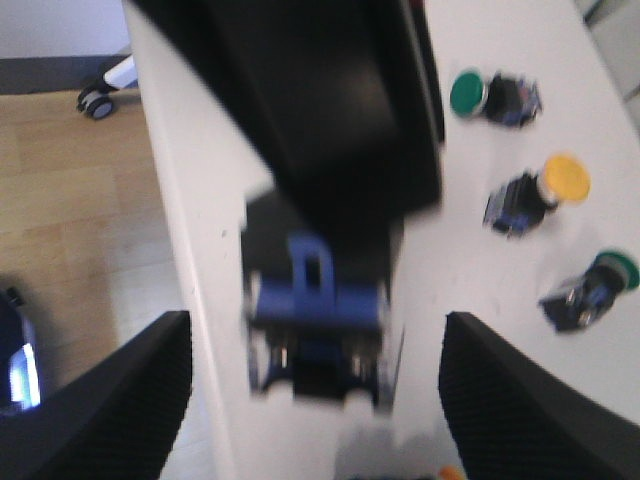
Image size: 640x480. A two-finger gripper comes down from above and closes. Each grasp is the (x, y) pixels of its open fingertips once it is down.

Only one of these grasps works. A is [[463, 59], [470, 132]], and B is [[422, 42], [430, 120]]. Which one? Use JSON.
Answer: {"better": "A", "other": "misses"}

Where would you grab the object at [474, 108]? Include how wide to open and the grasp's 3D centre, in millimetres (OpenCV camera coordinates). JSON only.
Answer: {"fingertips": [[444, 92], [489, 99]], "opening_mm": 45, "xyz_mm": [131, -115, 432]}

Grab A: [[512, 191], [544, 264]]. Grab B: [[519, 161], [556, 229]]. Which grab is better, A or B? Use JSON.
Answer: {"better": "B", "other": "finger_hits_object"}

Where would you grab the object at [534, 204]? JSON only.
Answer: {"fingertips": [[514, 163], [559, 229]]}

